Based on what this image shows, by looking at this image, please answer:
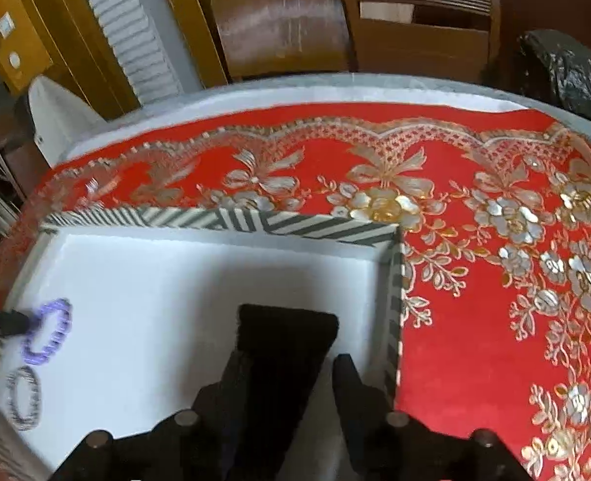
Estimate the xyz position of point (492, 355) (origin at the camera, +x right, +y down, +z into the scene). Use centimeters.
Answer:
(11.3, 6.1, 13.6)

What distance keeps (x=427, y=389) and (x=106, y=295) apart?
0.235 metres

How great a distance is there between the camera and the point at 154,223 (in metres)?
0.208

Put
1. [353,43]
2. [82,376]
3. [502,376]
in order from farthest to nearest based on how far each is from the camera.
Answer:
1. [353,43]
2. [82,376]
3. [502,376]

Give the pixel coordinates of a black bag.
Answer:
(585, 76)

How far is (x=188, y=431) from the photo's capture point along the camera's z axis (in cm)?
6.5

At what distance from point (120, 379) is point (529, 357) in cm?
26.1

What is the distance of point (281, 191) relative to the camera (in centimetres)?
23.7

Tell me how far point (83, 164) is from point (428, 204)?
46.4cm

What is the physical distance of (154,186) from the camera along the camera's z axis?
279 millimetres

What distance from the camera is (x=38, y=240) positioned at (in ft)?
0.742

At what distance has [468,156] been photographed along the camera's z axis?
23.5cm

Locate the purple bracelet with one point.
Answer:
[49, 324]

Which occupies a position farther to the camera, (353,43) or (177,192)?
(353,43)

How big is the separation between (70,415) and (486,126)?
46.3 cm

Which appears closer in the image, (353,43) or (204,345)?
(204,345)

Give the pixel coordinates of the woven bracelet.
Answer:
[26,397]

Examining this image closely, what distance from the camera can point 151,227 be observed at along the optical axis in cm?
21.5

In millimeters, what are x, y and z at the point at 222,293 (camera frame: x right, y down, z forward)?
(-47, 33, 185)

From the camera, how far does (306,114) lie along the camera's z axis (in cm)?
30.8
